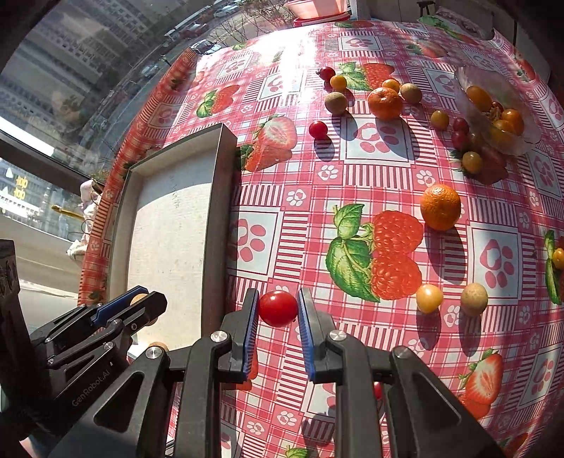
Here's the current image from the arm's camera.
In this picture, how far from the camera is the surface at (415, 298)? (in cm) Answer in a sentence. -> The estimated depth of the surface at (415, 298) from the camera is 14.6 centimeters.
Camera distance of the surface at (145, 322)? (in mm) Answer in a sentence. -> From where the picture was taken, the surface at (145, 322) is about 134 millimeters away.
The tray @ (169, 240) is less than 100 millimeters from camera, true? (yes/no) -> No
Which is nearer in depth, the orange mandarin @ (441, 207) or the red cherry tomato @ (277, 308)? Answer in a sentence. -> Of the two, the orange mandarin @ (441, 207) and the red cherry tomato @ (277, 308), the one nearest the camera is the red cherry tomato.
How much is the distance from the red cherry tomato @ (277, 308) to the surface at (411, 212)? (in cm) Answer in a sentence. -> From the red cherry tomato @ (277, 308) to the surface at (411, 212) it is 14.4 centimeters.
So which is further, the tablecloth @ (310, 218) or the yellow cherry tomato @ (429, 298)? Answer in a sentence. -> Between the tablecloth @ (310, 218) and the yellow cherry tomato @ (429, 298), the object deeper in the scene is the tablecloth.
